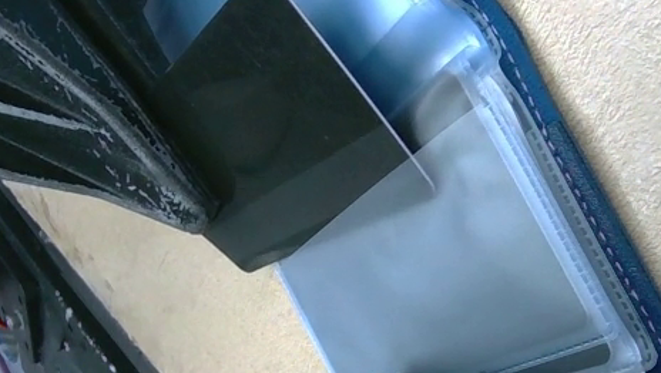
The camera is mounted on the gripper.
[INFO] the sleeve near (459, 259) z distance from camera: 124 mm
[INFO] which nearer point (378, 339) vs point (326, 46): point (326, 46)
[INFO] point (44, 276) vs the card near (281, 138) farther: point (44, 276)
[INFO] distance camera to point (450, 106): 116 mm
[INFO] depth at point (0, 43): 146 mm
[INFO] line length the sleeve near (459, 259) to point (378, 339): 38 mm
